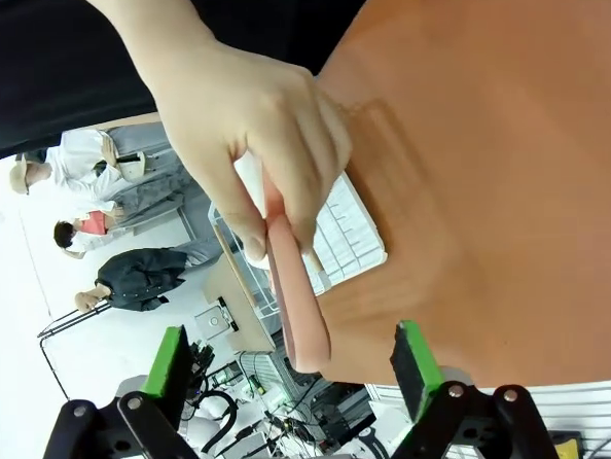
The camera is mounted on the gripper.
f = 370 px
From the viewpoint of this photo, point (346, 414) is 215.9 centimeters away.
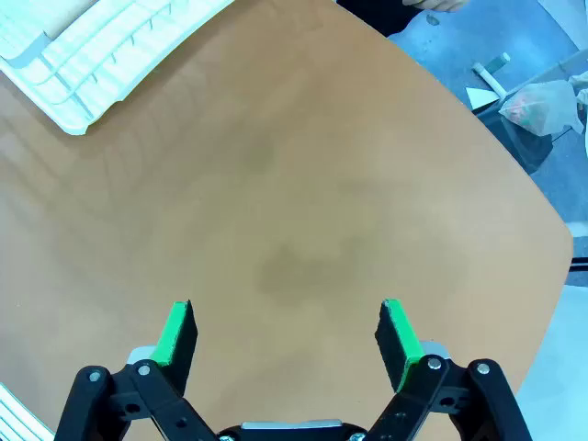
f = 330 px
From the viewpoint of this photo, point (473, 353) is 34.0 centimeters away.
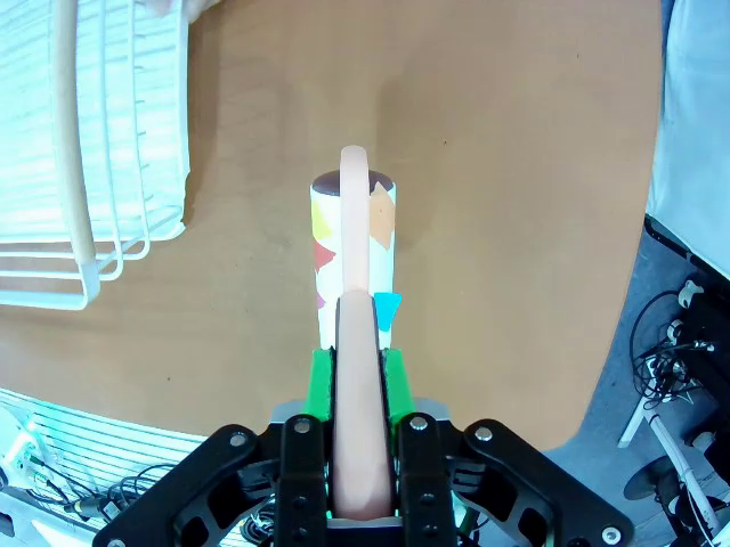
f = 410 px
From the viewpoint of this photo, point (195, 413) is 42.4 centimeters away.
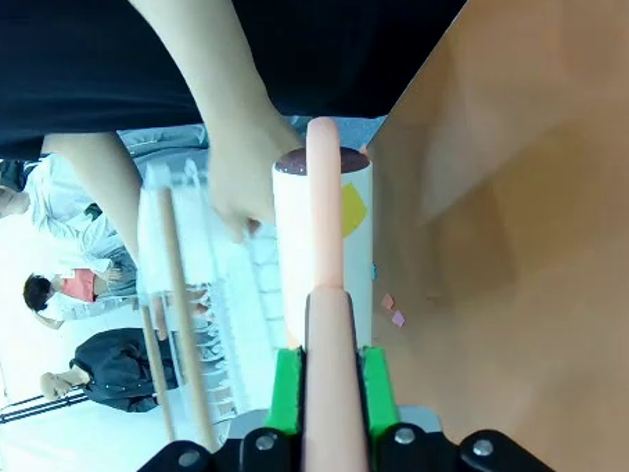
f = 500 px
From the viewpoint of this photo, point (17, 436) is 272.6 centimeters away.
